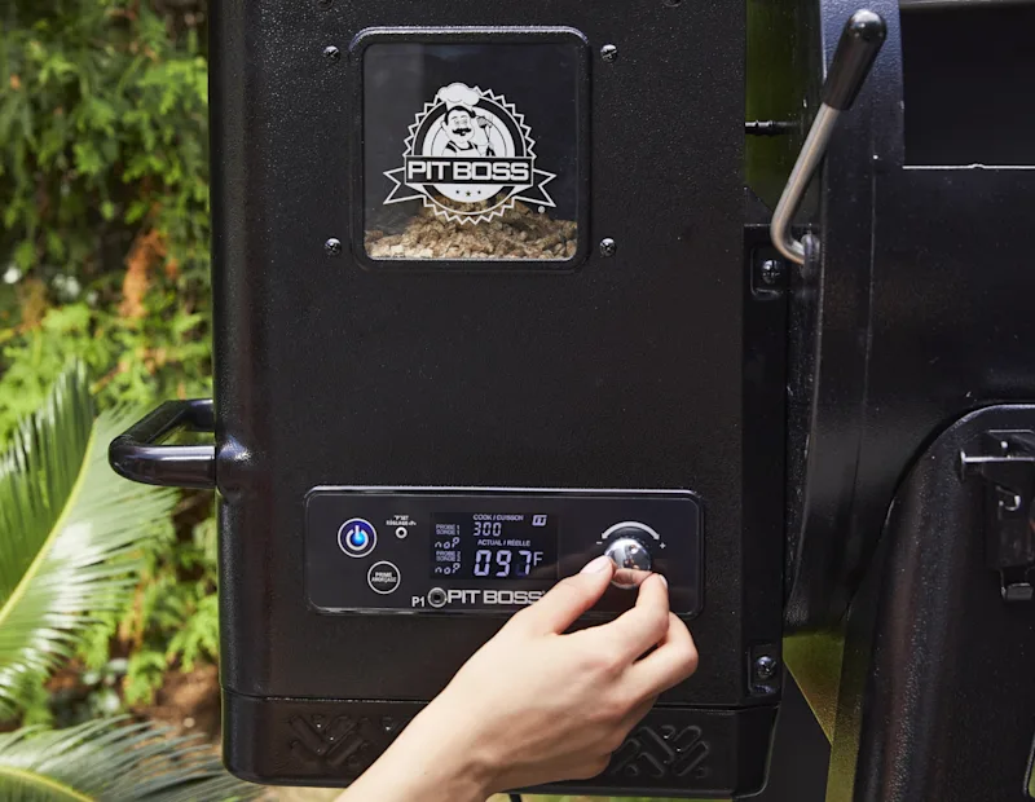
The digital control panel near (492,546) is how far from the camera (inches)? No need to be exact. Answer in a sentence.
Seen from the camera, the digital control panel near (492,546) lies at a depth of 44in.
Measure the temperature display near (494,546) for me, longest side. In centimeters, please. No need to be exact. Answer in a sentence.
In the real world, the longest dimension of the temperature display near (494,546) is about 8cm.
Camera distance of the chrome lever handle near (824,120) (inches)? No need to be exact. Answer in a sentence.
The chrome lever handle near (824,120) is at a depth of 39in.
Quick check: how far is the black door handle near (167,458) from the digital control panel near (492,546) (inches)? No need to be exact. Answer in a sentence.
The direct distance between the black door handle near (167,458) and the digital control panel near (492,546) works out to 9in.
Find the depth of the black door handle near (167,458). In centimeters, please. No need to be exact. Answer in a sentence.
The distance from the camera to the black door handle near (167,458) is 113cm.
